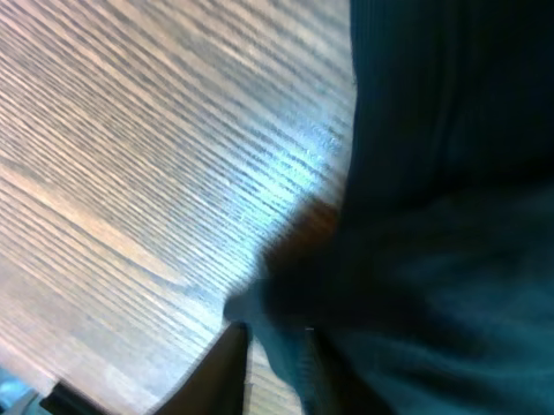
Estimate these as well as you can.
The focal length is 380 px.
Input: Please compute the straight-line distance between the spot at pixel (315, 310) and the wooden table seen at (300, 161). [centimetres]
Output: ~5.4 cm.
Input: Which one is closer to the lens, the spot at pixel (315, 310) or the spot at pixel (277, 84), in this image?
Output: The spot at pixel (277, 84).
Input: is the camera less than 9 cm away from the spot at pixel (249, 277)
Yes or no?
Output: No.
